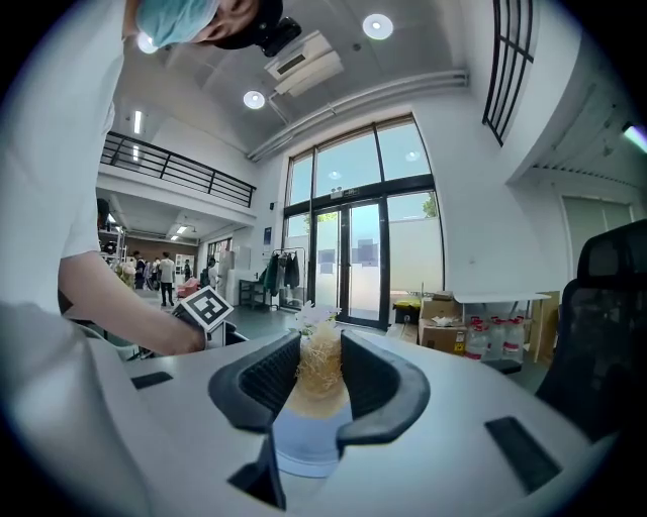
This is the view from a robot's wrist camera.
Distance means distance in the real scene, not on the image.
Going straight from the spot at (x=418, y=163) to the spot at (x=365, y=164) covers 1.04 metres.
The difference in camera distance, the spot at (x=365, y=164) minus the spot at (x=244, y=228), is -1.61 metres.
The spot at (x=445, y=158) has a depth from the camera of 1.79 metres.
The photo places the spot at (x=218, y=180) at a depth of 3.38 metres.
